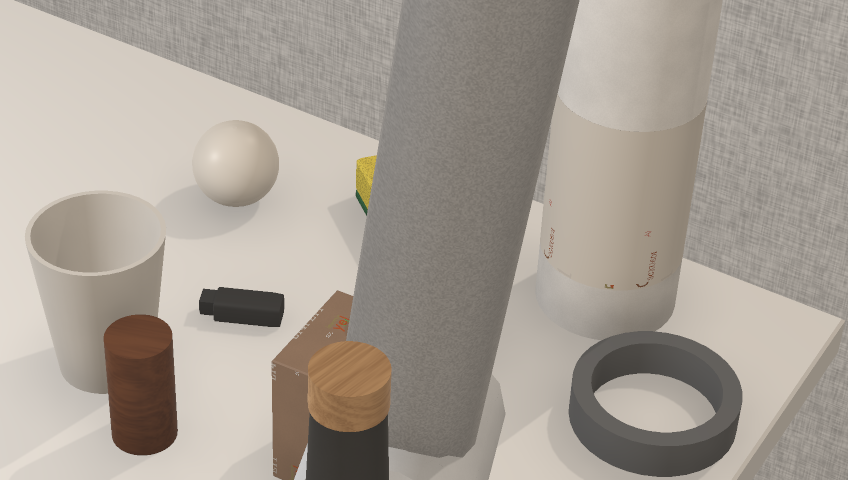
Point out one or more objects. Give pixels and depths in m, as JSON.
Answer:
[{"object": "ball", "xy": [235, 163], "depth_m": 1.213}, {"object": "cylinder", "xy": [141, 384], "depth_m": 1.033}]

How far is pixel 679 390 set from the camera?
1.13m

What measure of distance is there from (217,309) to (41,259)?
140 millimetres

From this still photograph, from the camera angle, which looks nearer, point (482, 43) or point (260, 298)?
point (482, 43)

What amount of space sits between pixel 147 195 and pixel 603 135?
0.34 m

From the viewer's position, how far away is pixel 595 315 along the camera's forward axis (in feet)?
3.77

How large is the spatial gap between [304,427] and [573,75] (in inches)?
9.74

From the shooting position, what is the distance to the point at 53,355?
1.13 metres

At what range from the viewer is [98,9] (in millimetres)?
1872

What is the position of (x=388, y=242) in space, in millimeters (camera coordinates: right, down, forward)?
(-15, 1, 820)

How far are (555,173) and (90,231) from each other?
274mm

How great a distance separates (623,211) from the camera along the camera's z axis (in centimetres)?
109.8

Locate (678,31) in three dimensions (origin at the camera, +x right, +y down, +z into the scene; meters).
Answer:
(0.138, -0.113, 1.027)

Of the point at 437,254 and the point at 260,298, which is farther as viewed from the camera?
the point at 260,298

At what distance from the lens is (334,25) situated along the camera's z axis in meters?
1.72

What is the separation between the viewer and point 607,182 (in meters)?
1.09

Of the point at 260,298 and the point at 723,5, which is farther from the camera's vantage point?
the point at 723,5

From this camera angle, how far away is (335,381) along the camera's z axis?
67.4 cm
